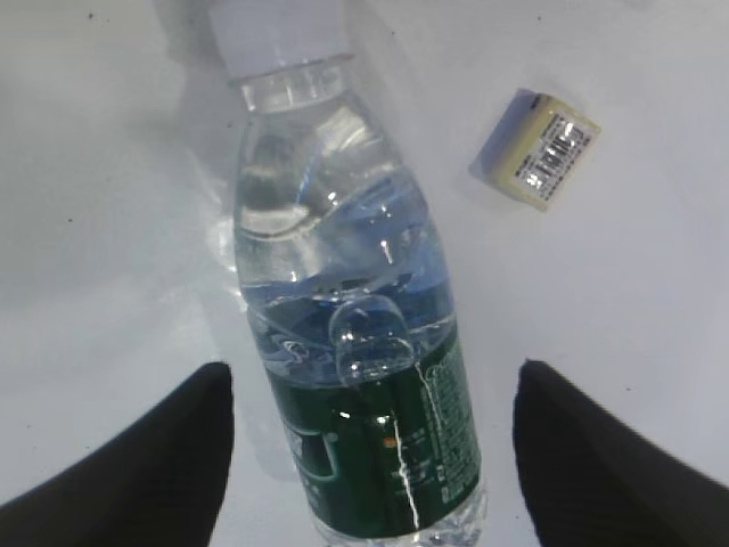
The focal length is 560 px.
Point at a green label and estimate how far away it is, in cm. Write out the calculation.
Location: (385, 449)
Endpoints: (297, 463), (472, 423)
Size in pixels = sqrt((472 - 297)^2 + (463 - 423)^2) = 180 px
Physical size: about 5.4 cm
Depth = focal length * physical size / size in pixels = 560 * 5.4 / 180 = 16.8 cm
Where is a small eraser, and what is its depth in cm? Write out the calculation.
Location: (555, 136)
Endpoints: (516, 199), (571, 108)
Size in pixels = sqrt((571 - 516)^2 + (199 - 108)^2) = 106 px
Physical size: about 3.2 cm
Depth = focal length * physical size / size in pixels = 560 * 3.2 / 106 = 16.9 cm
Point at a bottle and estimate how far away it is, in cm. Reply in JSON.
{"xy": [343, 272], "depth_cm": 13.9}
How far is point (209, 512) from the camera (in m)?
0.10
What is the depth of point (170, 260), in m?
0.18
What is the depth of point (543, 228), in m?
0.20
